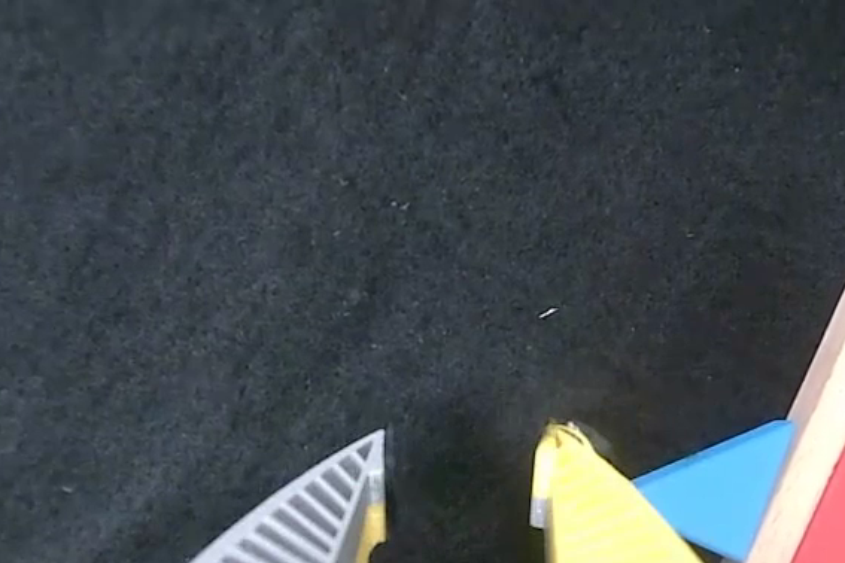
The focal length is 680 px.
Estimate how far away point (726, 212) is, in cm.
15.8
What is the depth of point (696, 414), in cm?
15.5
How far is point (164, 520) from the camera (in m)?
0.142
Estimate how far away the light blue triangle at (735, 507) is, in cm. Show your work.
Real span ~ 2.3 cm
Edges: (710, 448), (751, 544)
Span in pixels = sqrt((751 - 710)**2 + (544 - 448)**2) = 104 px
Depth = focal length * real span / span in pixels = 680 * 2.3 / 104 = 15.0 cm
